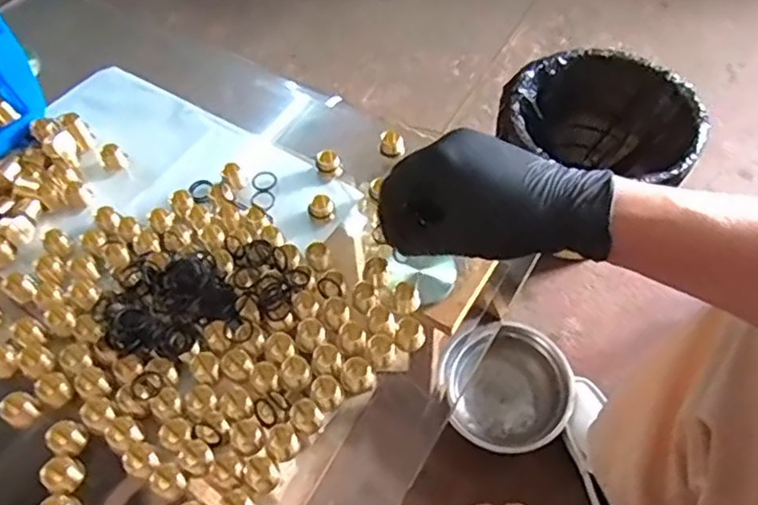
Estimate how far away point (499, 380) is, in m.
0.849
